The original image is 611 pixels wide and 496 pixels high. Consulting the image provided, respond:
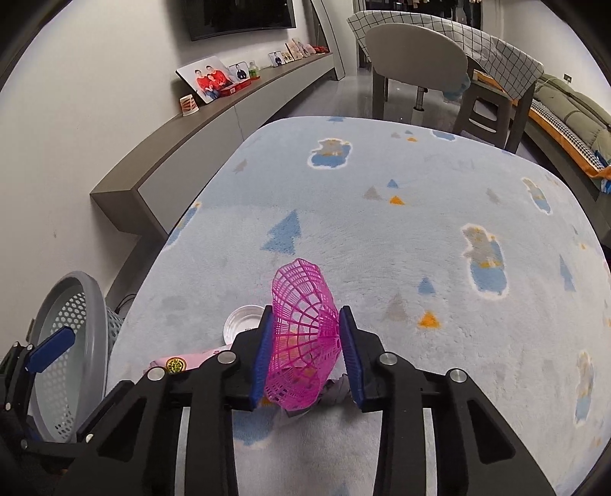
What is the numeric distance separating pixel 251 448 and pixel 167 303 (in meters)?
0.148

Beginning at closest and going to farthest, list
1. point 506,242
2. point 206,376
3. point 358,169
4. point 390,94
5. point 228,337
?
point 206,376
point 228,337
point 506,242
point 358,169
point 390,94

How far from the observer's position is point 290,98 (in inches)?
47.21

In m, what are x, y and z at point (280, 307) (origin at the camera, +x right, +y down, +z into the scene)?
(-0.015, 0.027, 0.132)

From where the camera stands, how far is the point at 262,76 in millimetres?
1026

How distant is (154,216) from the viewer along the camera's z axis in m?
0.544

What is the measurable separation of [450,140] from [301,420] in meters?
0.448

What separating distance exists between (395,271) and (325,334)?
0.094 m

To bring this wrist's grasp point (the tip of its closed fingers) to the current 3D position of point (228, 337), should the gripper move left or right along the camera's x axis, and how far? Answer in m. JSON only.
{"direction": "left", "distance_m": 0.060}

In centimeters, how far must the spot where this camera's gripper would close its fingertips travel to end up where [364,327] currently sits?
5.6

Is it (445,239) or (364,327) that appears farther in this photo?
(445,239)

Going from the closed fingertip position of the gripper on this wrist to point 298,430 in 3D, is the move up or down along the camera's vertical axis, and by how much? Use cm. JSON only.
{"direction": "down", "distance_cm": 7.7}

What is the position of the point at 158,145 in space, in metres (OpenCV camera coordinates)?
(-0.487, -0.380, 0.591)

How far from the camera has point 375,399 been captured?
6.3cm

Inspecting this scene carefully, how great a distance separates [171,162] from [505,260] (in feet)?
2.492

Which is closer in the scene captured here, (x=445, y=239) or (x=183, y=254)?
(x=445, y=239)

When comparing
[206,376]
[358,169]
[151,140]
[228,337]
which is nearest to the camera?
[206,376]

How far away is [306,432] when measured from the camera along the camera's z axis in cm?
12.6

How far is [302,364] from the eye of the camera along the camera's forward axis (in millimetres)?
123

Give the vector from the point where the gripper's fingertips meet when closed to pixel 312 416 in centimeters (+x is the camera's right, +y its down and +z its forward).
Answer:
(0.3, 6.8, 0.3)

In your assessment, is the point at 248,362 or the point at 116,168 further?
the point at 116,168

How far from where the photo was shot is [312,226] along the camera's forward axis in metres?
0.226

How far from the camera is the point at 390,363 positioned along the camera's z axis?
73mm

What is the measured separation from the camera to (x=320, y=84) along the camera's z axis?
2.095 meters

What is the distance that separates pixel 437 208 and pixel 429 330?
5.49 inches

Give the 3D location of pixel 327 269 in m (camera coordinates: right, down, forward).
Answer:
(0.017, 0.007, 0.197)

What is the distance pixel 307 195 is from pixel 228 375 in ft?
0.709
